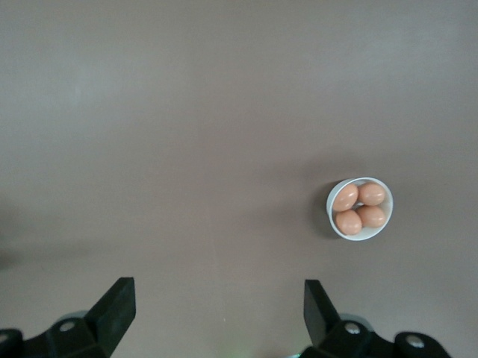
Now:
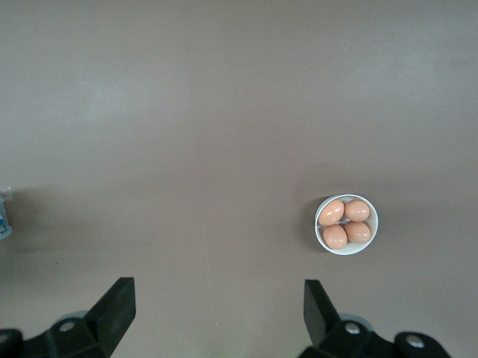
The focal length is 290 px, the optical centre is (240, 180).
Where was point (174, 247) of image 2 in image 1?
[177, 242]
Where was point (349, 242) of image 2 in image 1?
[363, 227]
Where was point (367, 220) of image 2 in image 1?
[382, 203]
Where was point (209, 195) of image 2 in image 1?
[214, 183]
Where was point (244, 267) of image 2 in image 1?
[253, 259]
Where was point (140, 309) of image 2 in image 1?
[141, 309]
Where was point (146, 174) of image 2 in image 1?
[144, 164]
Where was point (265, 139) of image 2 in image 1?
[274, 121]
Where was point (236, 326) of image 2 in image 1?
[246, 321]
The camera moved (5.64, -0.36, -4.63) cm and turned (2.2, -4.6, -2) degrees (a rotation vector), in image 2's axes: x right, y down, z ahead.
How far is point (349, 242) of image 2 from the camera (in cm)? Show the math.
Same point in image 1: (363, 227)
Lens distortion: small
With the camera's turn undone = (363, 227) rotated by (-2.2, 4.6, 2) degrees = (391, 245)
Parallax in x = 391 - 349 = 42 px
Pixels from centre = 391 - 240 = 151 px
Depth = (focal length · move right - pixels from centre · move ahead) / parallax = (290 · 5.64 - 151 · (-4.63)) / 42 = (1635.6 - (-699.13)) / 42 = 2334.73 / 42 = 55.6 cm
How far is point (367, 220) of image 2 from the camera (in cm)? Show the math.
Same point in image 1: (382, 203)
Lens distortion: small
With the camera's turn undone = (382, 203) rotated by (-2.2, 4.6, 2) degrees = (412, 221)
Parallax in x = 412 - 367 = 45 px
Pixels from centre = 412 - 240 = 172 px
Depth = (focal length · move right - pixels from centre · move ahead) / parallax = (290 · 5.64 - 172 · (-4.63)) / 45 = (1635.6 - (-796.36)) / 45 = 2431.96 / 45 = 54.0 cm
